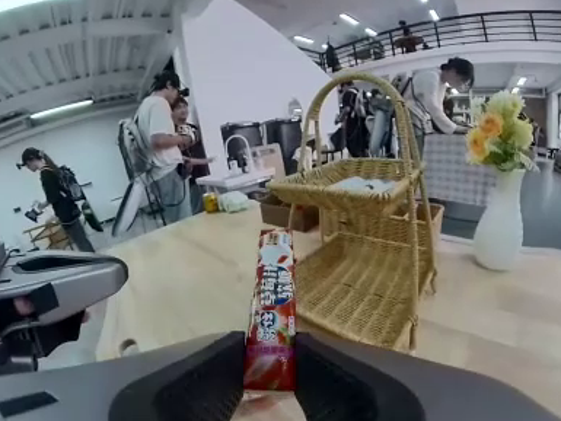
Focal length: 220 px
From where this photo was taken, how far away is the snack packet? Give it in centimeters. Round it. Approximately 11 cm
